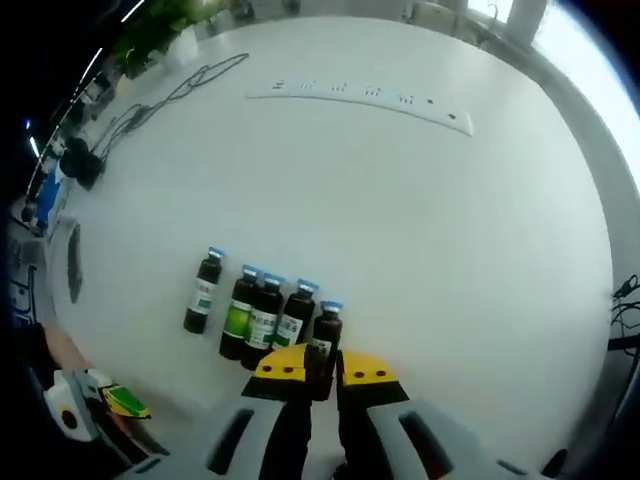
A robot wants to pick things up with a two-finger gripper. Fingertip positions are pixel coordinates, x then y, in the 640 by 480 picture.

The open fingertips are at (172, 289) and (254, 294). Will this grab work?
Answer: No

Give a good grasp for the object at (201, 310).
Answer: [[192, 284], [226, 301]]

